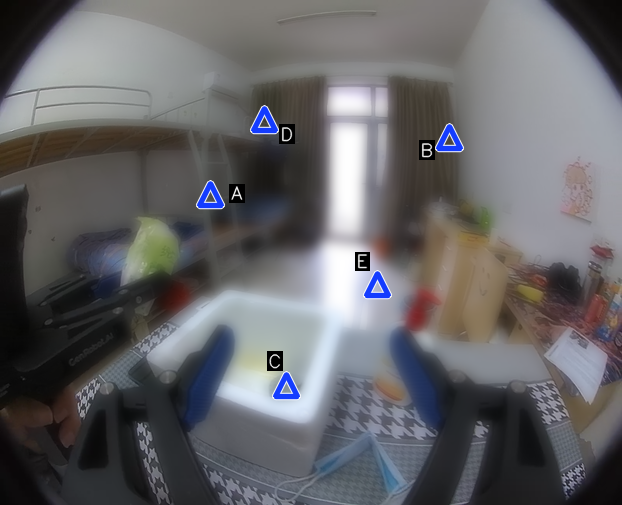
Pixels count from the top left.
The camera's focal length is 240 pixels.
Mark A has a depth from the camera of 3.10 metres.
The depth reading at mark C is 0.30 metres.
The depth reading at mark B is 2.68 metres.
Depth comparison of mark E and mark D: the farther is mark D.
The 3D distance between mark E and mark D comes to 3.20 metres.
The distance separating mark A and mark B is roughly 3.59 metres.
